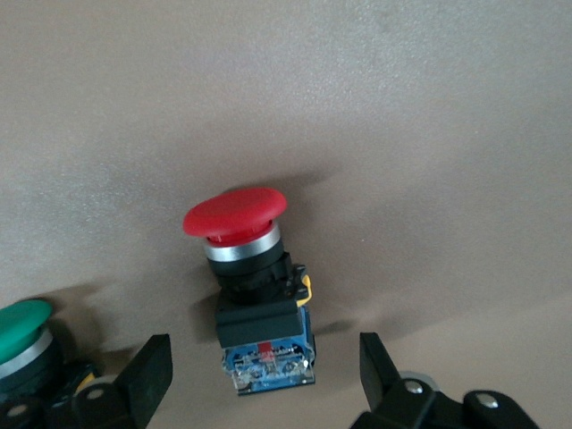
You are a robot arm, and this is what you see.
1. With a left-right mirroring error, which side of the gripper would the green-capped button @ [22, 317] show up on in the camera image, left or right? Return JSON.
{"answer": "right"}
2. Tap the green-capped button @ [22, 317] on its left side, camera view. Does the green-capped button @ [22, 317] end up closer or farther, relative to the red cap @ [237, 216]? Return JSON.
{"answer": "closer"}
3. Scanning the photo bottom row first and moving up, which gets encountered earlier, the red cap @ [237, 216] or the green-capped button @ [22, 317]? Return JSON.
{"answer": "the green-capped button"}
